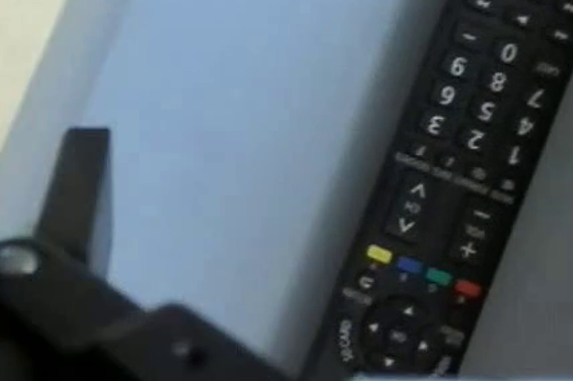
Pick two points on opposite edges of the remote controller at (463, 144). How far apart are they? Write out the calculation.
True size ~ 4.8 cm
Opposite edges: (401, 120), (534, 171)
Size in the image = sqrt((534 - 401)**2 + (171 - 120)**2) = 142 px
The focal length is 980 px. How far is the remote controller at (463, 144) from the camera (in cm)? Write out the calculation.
Depth = focal length * true size / size in the image = 980 * 4.8 / 142 = 33.1 cm
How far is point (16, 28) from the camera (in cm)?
16.6
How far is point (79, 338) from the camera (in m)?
0.096
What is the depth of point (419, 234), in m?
0.327
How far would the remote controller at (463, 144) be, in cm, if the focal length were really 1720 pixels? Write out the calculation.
Depth = focal length * true size / size in the image = 1720 * 4.8 / 142 = 58.1 cm
